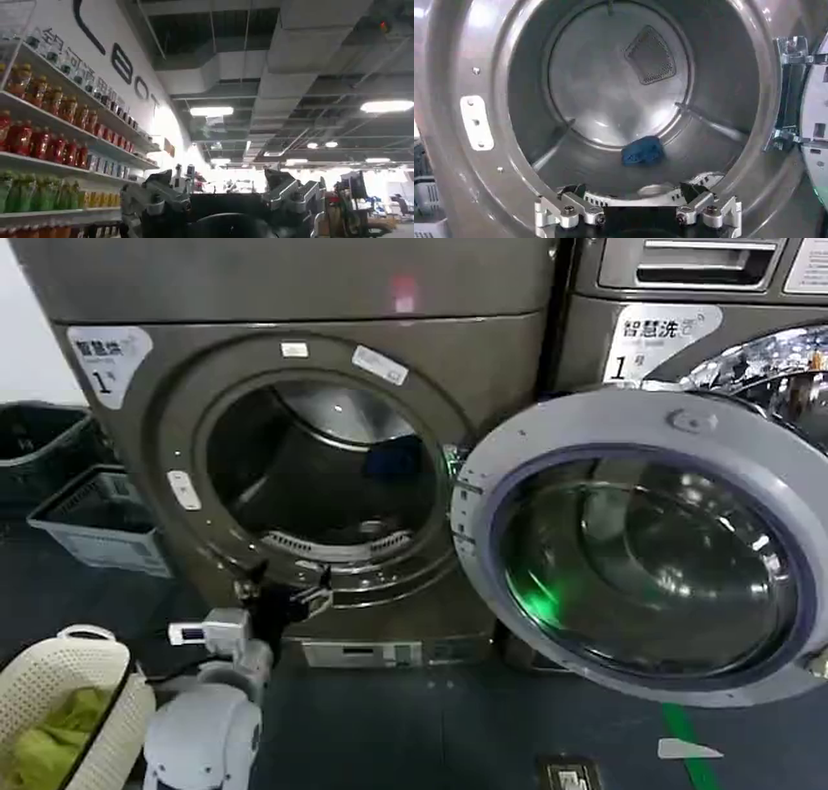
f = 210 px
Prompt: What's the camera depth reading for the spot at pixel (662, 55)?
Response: 27.8 cm

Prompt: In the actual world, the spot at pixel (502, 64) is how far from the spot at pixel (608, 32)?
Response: 17.1 cm

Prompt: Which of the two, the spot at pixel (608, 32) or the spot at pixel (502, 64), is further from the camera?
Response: the spot at pixel (608, 32)

